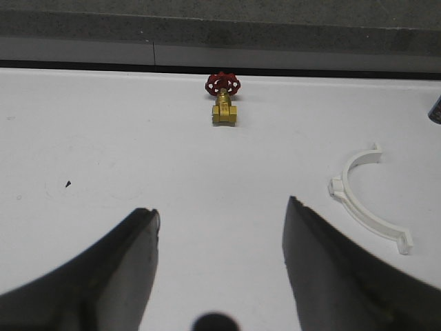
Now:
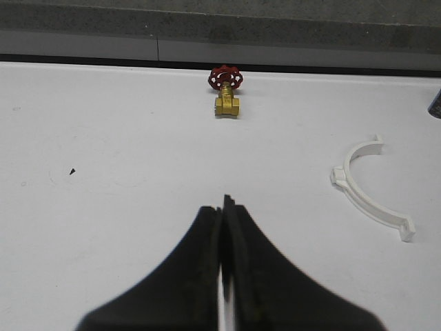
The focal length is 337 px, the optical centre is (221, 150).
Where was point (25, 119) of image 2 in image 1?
[20, 129]
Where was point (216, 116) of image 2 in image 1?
[214, 124]
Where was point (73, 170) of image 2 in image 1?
[69, 183]
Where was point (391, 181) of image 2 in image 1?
[390, 191]
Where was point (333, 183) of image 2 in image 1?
[331, 194]
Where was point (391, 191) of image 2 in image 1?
[390, 201]
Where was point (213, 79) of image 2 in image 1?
[210, 85]
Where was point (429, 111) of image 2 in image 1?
[430, 116]
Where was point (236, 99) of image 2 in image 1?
[233, 107]
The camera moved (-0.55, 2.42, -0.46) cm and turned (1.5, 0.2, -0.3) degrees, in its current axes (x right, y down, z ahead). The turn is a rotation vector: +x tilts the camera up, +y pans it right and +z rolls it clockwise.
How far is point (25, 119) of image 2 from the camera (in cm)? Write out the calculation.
In image 1: (20, 129)
Lens distortion: small
Without the rotation = (20, 129) rotated by (-1.5, -0.2, 0.3) degrees = (19, 137)
Shift in y = 137 − 119 = 18 px
Pixels from centre = 137 − 150 = -13 px
Depth = (focal length × move down − pixels from centre × move ahead) / shift = (337 × 2.42 − (-13) × (-0.46)) / 18 = (815.54 − 5.98) / 18 = 809.56 / 18 = 45.0 cm
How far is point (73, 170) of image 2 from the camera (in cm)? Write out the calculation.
In image 1: (69, 183)
Lens distortion: small
Without the rotation = (69, 183) rotated by (-1.5, -0.2, 0.3) degrees = (67, 191)
Shift in y = 191 − 170 = 21 px
Pixels from centre = 191 − 150 = 41 px
Depth = (focal length × move down − pixels from centre × move ahead) / shift = (337 × 2.42 − 41 × (-0.46)) / 21 = (815.54 − (-18.86)) / 21 = 834.4 / 21 = 39.7 cm
